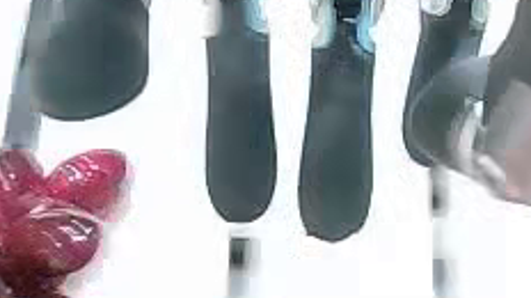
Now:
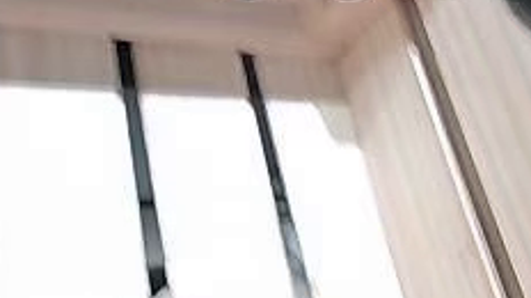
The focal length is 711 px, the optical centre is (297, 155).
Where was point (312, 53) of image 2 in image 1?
out of view
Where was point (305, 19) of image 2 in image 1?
out of view
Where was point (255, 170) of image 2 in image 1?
out of view
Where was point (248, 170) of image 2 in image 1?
out of view
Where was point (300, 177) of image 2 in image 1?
out of view
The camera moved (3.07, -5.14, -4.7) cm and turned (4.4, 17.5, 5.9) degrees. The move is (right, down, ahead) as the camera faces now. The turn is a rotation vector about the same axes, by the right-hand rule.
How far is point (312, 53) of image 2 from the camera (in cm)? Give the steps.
In image 1: out of view, so can't triangulate
Estimated depth ~ 42.8 cm
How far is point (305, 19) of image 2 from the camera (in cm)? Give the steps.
In image 1: out of view, so can't triangulate
Estimated depth ~ 41.0 cm
